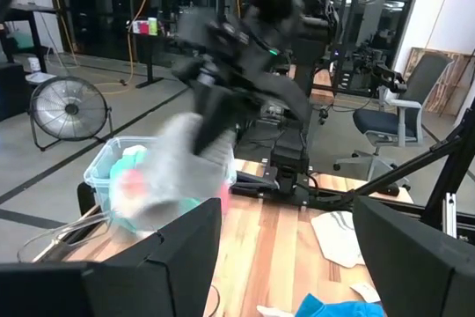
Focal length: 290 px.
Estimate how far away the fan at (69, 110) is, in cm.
228.9
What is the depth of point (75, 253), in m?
0.50
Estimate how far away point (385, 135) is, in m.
2.42
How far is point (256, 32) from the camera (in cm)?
28.5
